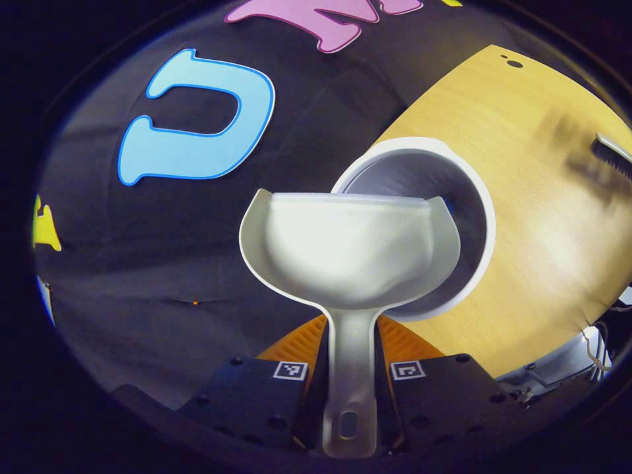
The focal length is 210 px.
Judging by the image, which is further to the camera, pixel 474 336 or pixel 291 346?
pixel 474 336

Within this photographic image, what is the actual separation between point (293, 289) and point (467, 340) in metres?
0.352

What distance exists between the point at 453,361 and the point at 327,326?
77 millimetres

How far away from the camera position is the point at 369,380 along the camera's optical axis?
0.081m

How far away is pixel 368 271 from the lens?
0.143m

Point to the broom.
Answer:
(615, 158)

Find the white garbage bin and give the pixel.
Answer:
(476, 197)

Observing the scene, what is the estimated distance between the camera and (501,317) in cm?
22.7

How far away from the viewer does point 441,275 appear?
4.68 inches

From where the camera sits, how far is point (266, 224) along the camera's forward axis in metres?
0.164

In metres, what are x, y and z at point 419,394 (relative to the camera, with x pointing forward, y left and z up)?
(0.046, -0.032, -0.062)

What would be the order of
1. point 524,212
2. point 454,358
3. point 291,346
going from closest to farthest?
point 454,358
point 291,346
point 524,212

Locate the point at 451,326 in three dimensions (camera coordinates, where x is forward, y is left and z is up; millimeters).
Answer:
(293, -240, -187)

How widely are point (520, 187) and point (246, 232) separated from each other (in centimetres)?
39.4

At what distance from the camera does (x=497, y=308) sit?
23.6 cm

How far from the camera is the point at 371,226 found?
0.147m

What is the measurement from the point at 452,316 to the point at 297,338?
329mm

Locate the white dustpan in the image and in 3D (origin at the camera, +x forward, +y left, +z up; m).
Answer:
(348, 247), at (0.148, -0.023, -0.008)

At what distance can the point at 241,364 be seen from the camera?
72mm

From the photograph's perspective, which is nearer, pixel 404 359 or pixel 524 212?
pixel 404 359
